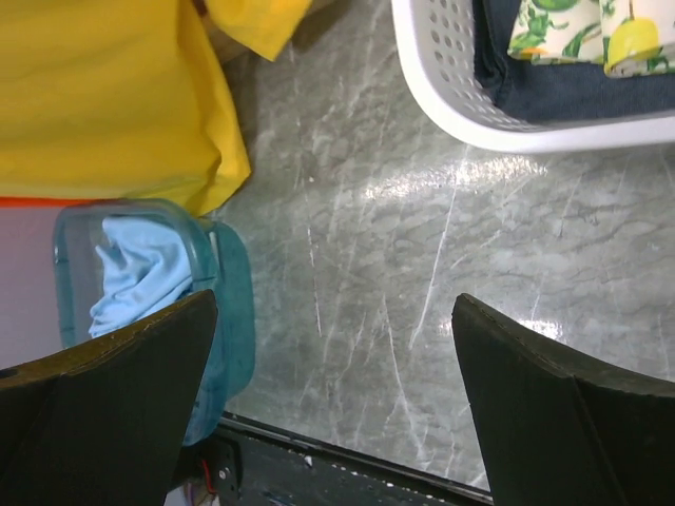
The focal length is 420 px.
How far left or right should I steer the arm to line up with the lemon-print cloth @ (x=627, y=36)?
right by 137 millimetres
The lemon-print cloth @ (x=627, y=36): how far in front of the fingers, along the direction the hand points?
around 122 millimetres
